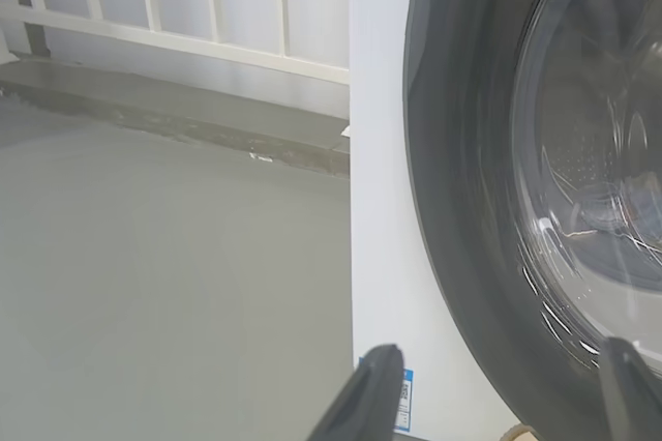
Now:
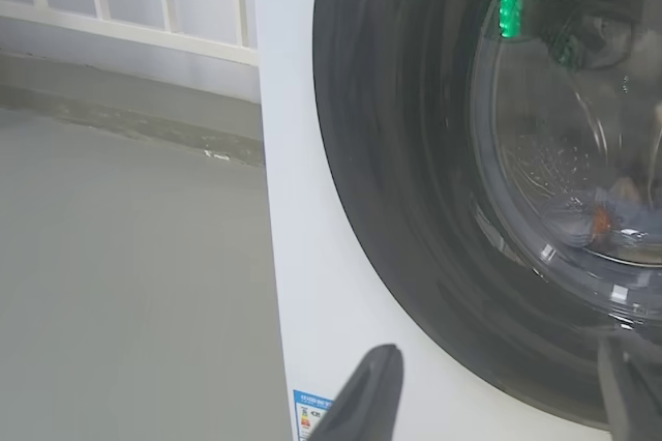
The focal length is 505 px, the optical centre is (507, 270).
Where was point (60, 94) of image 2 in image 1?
[115, 101]
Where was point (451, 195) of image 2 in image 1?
[502, 183]
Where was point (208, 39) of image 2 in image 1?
[252, 49]
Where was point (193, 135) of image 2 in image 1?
[239, 138]
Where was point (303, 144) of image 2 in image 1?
[378, 142]
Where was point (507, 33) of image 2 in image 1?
[552, 49]
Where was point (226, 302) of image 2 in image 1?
[279, 289]
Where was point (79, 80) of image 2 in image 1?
[130, 87]
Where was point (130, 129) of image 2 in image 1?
[179, 133]
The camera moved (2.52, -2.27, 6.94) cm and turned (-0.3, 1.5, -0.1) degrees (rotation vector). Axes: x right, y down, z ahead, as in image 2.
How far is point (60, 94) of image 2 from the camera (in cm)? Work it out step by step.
Same point in image 1: (115, 101)
Lens distortion: too large to triangulate
Depth by eye: about 112.1 cm
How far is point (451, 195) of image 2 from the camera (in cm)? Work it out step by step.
Same point in image 1: (502, 183)
Lens distortion: small
Without the rotation = (502, 183) rotated by (0.3, -1.5, 0.1) degrees = (489, 180)
Parallax in x = 489 - 451 = 38 px
Pixels from centre = 489 - 507 = -18 px
Depth = (focal length * move right - pixels from centre * move ahead) / parallax = (505 * 2.52 - (-18) * 6.94) / 38 = (1272.6 - (-124.92)) / 38 = 1397.52 / 38 = 36.8 cm
